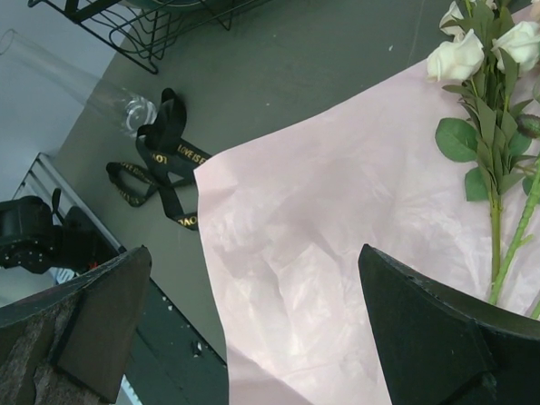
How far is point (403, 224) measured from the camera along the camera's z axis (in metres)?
0.347

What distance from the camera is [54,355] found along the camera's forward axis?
0.079 metres

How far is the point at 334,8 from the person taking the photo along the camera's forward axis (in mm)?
461

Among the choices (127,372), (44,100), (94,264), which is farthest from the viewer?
(44,100)

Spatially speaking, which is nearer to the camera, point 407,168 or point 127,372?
point 407,168

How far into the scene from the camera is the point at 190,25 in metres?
0.589

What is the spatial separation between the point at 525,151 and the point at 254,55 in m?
0.354

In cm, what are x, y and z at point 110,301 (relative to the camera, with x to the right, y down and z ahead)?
(-5.0, 3.1, 10.8)

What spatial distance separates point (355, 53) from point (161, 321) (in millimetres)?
415

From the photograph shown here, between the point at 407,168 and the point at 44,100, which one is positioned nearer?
the point at 407,168

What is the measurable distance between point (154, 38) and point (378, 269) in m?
0.635

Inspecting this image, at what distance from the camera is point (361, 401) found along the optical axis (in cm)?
32.2

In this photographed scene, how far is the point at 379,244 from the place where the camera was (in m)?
0.351

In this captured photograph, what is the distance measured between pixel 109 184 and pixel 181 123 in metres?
0.173

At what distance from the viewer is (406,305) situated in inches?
4.11

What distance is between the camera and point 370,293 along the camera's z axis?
0.446 ft

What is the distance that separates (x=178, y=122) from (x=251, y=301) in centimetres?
29.6

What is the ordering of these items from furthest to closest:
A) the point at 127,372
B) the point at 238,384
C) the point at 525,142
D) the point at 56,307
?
1. the point at 127,372
2. the point at 238,384
3. the point at 525,142
4. the point at 56,307

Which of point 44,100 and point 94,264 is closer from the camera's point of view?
point 94,264

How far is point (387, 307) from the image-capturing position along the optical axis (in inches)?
4.72

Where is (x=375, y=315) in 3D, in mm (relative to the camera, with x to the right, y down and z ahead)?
(39, 42, 131)

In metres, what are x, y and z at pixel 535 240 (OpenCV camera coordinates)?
(0.218, 0.031, 0.293)

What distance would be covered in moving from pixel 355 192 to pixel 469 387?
312 mm
